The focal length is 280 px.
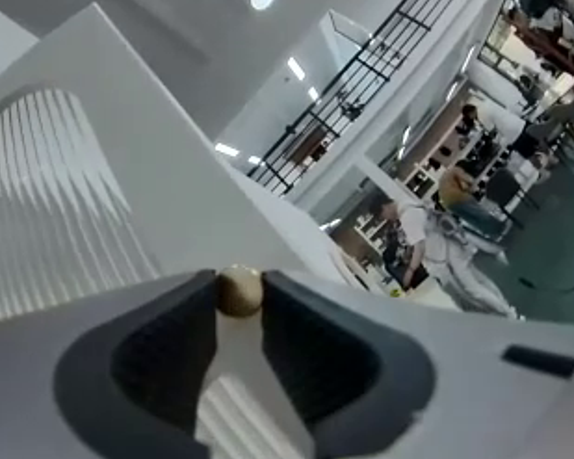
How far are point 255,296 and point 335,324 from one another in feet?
0.15

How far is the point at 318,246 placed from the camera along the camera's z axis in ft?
7.84

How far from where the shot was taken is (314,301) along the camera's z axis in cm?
9.8

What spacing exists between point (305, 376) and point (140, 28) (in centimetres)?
530.0

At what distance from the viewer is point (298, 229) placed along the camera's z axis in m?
2.28

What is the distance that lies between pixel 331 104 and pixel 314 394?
5.79 meters

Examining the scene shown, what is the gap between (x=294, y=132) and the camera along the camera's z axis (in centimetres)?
524.9

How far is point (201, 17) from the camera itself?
3954 mm

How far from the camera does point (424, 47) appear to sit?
3.95m

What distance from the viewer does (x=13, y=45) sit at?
2.439 ft

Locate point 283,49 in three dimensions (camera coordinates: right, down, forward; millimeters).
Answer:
(15, -3931, 5338)

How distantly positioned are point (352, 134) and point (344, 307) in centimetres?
493.1

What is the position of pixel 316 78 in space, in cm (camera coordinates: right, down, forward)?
(80.3, -350.8, 603.0)

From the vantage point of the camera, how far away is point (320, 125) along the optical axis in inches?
199.36

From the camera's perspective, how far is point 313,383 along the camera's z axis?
0.320 feet

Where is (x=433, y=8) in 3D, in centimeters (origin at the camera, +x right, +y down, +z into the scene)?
(297.5, -385.8, 395.6)
